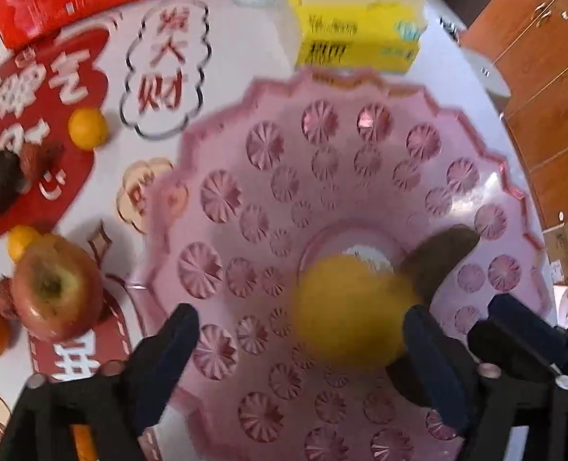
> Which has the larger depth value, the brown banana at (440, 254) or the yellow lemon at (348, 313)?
the brown banana
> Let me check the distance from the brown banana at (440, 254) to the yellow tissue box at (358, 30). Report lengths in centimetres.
20.7 centimetres
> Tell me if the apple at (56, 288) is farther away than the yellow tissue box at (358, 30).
no
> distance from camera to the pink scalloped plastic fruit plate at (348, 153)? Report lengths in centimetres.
20.5 centimetres
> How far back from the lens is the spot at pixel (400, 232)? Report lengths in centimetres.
22.1 centimetres
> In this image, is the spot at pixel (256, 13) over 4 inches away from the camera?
yes
